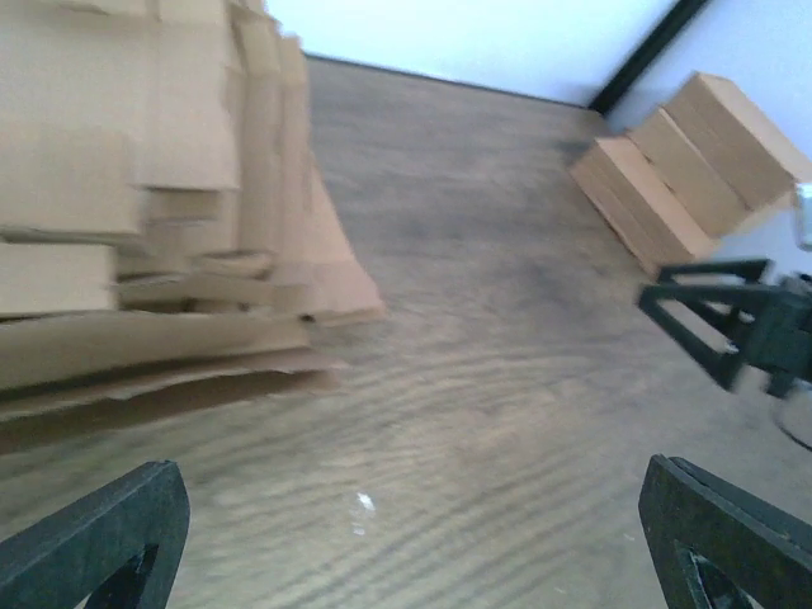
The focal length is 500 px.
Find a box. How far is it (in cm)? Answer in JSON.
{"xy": [742, 145], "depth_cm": 55.0}
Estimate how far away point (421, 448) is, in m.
0.335
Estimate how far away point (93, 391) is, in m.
0.216
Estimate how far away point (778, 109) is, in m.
0.655
